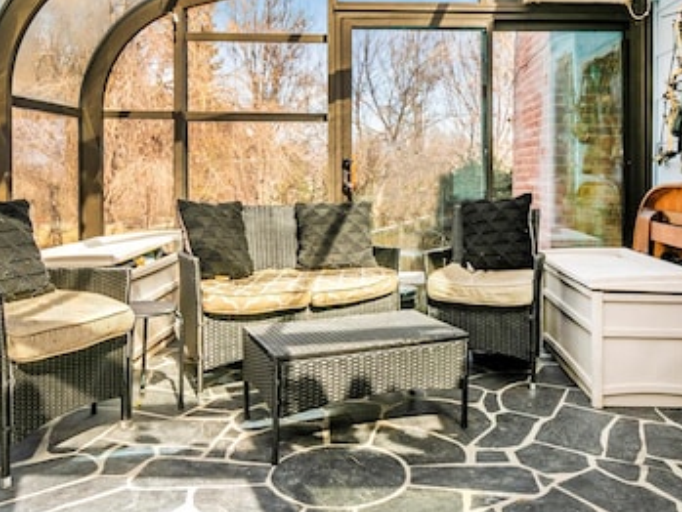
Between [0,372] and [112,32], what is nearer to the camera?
[0,372]

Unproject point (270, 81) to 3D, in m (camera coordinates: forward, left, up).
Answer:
(4.78, 0.52, 1.31)

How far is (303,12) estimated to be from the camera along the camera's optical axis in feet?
15.5

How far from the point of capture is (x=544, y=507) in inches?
89.1

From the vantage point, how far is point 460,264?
13.4ft

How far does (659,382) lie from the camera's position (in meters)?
3.11

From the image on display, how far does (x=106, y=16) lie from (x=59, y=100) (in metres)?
0.68

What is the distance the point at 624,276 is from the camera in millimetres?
3113

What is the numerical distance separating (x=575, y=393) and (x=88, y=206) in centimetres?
351

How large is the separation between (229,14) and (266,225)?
1.69m

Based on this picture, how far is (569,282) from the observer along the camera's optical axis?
11.5 ft

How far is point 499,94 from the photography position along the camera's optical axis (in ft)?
15.2

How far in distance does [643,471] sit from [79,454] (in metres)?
2.23

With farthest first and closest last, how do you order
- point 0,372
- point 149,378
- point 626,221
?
point 626,221 > point 149,378 > point 0,372

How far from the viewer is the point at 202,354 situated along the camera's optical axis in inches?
138

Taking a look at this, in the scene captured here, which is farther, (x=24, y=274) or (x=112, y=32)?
(x=112, y=32)

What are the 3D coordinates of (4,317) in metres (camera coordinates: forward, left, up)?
(2.61, 1.26, -0.22)

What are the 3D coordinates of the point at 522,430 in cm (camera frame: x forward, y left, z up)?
(293, -81, -76)

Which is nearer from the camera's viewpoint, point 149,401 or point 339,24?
point 149,401

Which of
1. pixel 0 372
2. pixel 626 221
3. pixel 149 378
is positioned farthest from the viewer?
pixel 626 221

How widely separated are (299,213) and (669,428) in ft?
8.18

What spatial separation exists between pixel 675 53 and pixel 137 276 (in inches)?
138

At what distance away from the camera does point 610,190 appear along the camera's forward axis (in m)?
4.60
